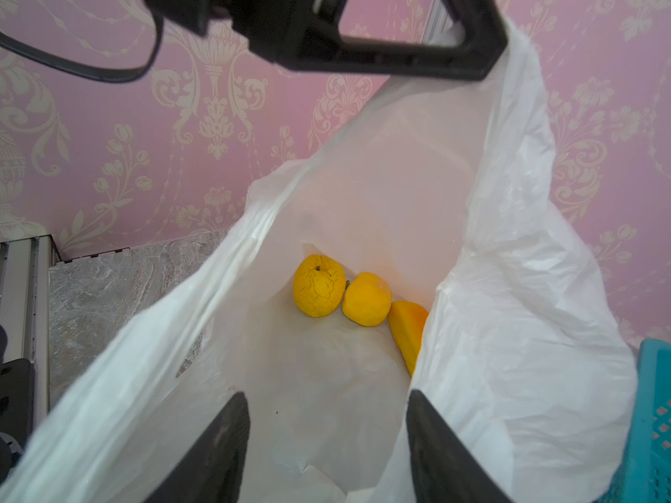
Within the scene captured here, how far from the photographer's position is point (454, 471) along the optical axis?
0.06 metres

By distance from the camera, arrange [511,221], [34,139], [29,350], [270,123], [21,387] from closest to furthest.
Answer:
[511,221] → [21,387] → [29,350] → [34,139] → [270,123]

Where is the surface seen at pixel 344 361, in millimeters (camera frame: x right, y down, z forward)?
(10, 121, 338)

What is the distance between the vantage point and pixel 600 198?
1.633 feet

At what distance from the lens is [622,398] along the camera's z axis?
15.2cm

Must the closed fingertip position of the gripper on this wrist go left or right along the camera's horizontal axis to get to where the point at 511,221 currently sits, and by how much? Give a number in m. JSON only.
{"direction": "right", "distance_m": 0.086}

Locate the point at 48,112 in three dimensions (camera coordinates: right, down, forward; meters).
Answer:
(-0.354, -0.160, 0.331)

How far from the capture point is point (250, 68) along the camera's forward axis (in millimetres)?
448

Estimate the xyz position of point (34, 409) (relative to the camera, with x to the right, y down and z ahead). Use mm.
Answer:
(-263, 129, 239)

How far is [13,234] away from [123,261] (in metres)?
0.15

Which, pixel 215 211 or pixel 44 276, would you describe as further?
pixel 215 211

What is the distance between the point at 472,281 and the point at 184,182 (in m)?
0.48

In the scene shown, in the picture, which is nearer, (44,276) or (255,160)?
(44,276)

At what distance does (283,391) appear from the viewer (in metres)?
0.29

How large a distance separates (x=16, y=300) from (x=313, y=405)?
356mm

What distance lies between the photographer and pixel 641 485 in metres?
0.20

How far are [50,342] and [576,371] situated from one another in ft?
1.45

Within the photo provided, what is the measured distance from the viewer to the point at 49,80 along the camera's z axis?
318 mm

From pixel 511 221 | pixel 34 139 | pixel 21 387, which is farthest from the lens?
pixel 34 139

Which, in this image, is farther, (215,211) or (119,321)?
(215,211)

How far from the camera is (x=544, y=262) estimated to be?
0.458 feet

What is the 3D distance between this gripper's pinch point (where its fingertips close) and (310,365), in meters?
0.24

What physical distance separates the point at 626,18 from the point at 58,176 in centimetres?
84.5

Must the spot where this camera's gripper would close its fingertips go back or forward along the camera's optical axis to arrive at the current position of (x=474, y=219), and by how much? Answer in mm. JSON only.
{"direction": "forward", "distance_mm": 42}

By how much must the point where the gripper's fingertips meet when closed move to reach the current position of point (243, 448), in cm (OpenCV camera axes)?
(-2.4, 0.9, -0.7)

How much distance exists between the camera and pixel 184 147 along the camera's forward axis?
1.469ft

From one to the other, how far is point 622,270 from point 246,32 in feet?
2.18
